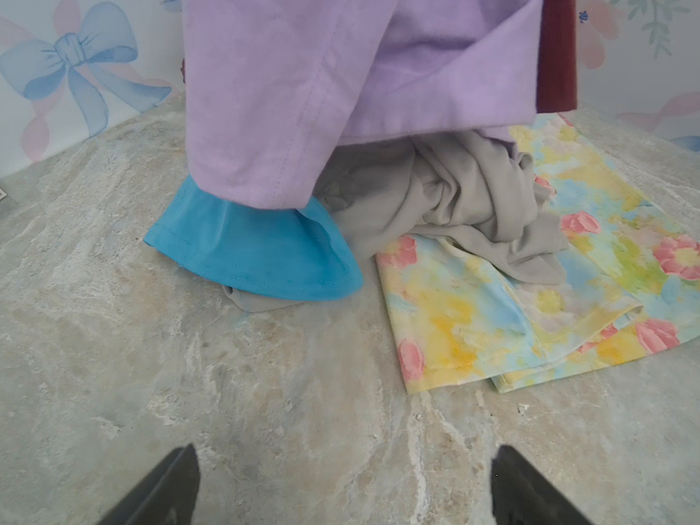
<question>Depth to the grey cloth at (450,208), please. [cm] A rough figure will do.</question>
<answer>I'd estimate 30 centimetres.</answer>
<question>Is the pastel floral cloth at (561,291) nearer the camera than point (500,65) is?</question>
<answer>No</answer>
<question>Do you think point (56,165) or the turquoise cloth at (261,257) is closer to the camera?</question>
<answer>The turquoise cloth at (261,257) is closer to the camera.</answer>
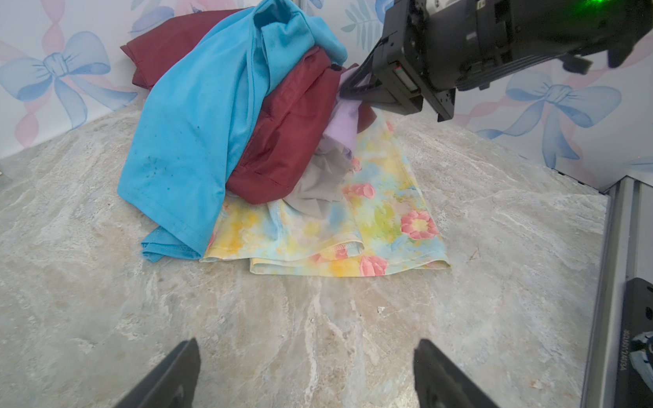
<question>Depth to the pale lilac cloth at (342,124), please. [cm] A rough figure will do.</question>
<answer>I'd estimate 29 centimetres.</answer>
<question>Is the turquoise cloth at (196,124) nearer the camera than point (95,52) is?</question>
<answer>Yes</answer>
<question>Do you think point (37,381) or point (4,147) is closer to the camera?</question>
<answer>Point (37,381) is closer to the camera.</answer>
